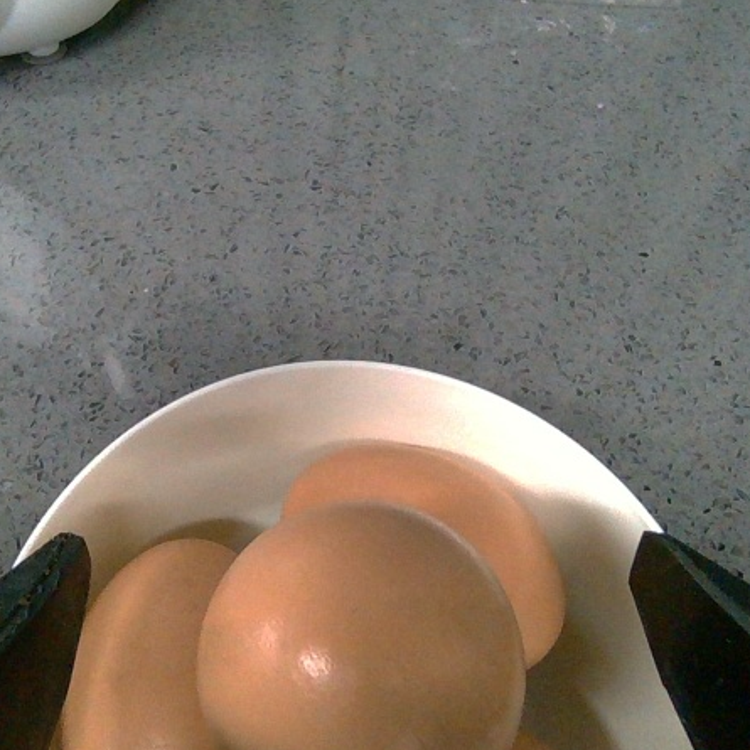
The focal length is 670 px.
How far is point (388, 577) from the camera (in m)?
0.077
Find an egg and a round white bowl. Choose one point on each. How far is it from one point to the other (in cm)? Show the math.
Egg: pixel (363, 673), depth ≈ 7.3 cm
Round white bowl: pixel (206, 469), depth ≈ 13.2 cm
Difference in the image plane ≈ 2.9 cm
Depth difference = 13.2 - 7.3 = 5.9 cm
Total distance = √(difference in the image plane² + depth difference²) = √(2.9² + 5.9²) = 6.6 cm
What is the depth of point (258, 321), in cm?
19.7
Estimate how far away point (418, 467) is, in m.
0.123
